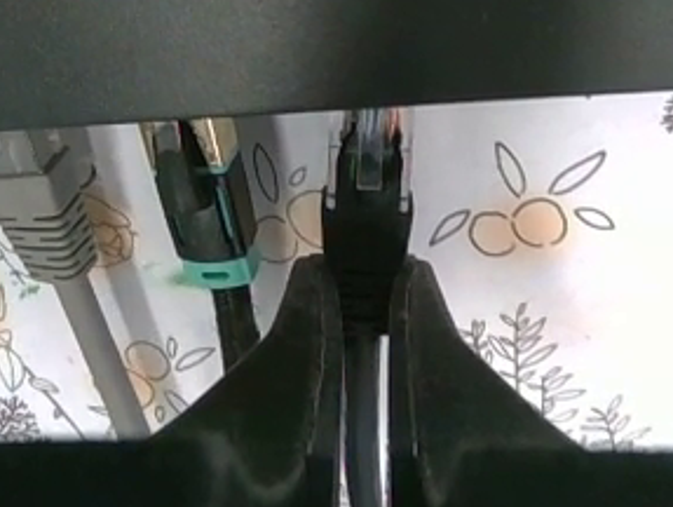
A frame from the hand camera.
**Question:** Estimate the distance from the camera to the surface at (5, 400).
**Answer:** 7.9 in

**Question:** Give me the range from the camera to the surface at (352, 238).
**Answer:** 5.1 in

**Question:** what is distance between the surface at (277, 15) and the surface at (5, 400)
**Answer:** 4.9 in

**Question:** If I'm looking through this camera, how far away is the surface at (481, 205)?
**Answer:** 6.0 in

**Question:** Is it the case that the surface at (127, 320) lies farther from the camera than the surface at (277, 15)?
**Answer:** yes

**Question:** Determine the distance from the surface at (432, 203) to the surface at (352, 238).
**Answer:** 1.1 in

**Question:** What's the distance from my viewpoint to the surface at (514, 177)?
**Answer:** 5.8 in

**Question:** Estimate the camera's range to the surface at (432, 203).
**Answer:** 6.0 in

